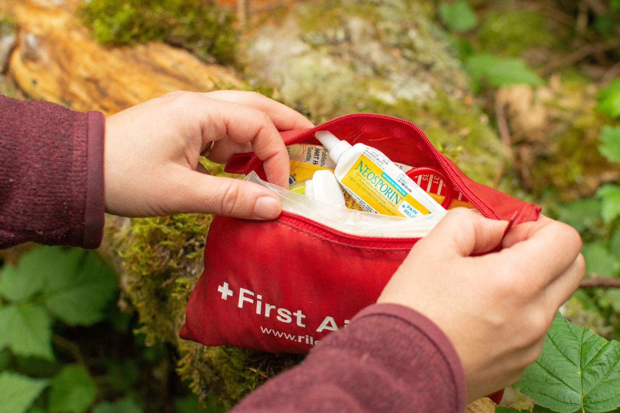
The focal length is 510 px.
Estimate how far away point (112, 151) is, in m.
0.269
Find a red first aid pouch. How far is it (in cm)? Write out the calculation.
Position in the image: (312, 254)
Edges: (183, 336), (453, 162)
Apparent size = sqrt((453 - 183)^2 + (336 - 162)^2) = 321 px
True size: about 17.5 cm
Depth = focal length * true size / apparent size = 510 * 17.5 / 321 = 27.8 cm
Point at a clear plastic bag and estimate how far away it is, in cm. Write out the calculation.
Position in the image: (351, 216)
Edges: (247, 179), (427, 233)
Apparent size = sqrt((427 - 247)^2 + (233 - 179)^2) = 188 px
True size: about 10.5 cm
Depth = focal length * true size / apparent size = 510 * 10.5 / 188 = 28.5 cm
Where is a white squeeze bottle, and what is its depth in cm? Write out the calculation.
Position in the image: (376, 180)
Edges: (315, 135), (427, 214)
Apparent size = sqrt((427 - 315)^2 + (214 - 135)^2) = 137 px
True size: about 7.9 cm
Depth = focal length * true size / apparent size = 510 * 7.9 / 137 = 29.4 cm
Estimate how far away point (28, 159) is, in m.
0.260
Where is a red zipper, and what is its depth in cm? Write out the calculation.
Position in the image: (428, 144)
Edges: (300, 133), (495, 217)
Apparent size = sqrt((495 - 300)^2 + (217 - 133)^2) = 212 px
True size: about 11.4 cm
Depth = focal length * true size / apparent size = 510 * 11.4 / 212 = 27.4 cm
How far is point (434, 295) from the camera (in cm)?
21.6
